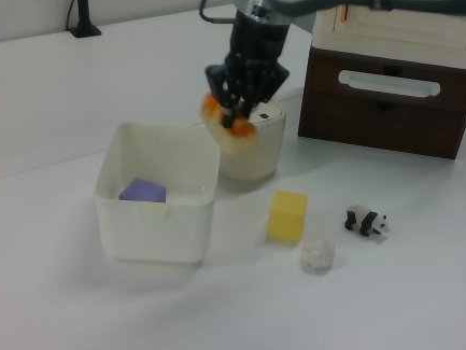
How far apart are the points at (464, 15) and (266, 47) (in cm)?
29.4
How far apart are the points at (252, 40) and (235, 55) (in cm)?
3.6
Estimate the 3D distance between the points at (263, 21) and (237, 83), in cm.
10.0
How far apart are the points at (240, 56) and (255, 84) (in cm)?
5.9
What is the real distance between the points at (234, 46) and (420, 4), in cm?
30.3
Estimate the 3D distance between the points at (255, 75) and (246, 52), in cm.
5.5
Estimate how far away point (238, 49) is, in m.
0.873
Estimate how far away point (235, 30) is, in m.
0.873
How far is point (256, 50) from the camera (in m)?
0.863
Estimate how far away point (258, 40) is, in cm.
85.6
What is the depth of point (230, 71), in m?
0.889
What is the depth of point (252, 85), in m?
0.924
